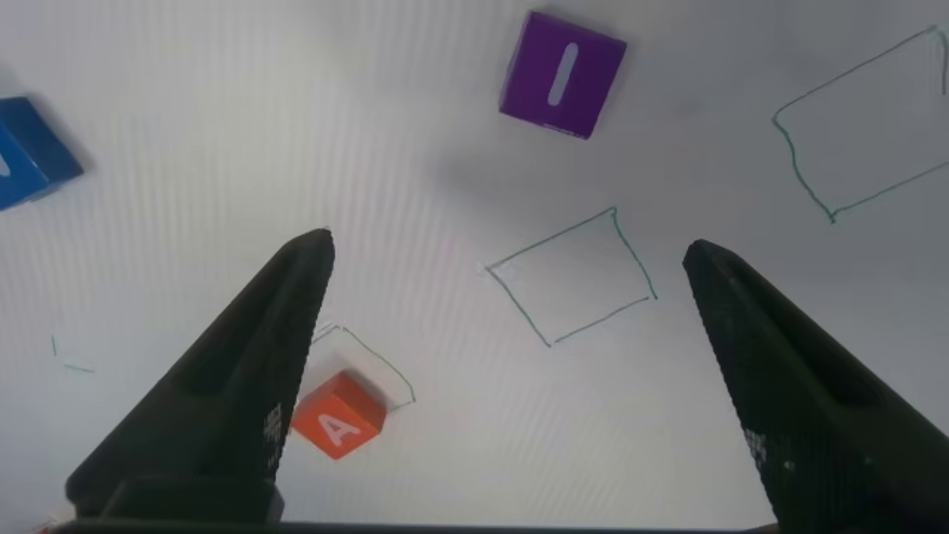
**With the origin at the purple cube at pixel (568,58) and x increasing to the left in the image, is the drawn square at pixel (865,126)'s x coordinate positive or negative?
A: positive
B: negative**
B

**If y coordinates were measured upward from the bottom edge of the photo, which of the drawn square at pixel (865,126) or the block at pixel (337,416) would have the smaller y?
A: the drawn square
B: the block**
B

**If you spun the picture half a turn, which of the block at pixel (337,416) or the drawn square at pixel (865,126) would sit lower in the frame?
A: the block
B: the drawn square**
B

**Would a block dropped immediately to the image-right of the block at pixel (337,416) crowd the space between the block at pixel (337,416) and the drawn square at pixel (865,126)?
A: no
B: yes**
B

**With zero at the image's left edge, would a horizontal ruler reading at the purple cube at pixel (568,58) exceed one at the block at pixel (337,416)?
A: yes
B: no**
A

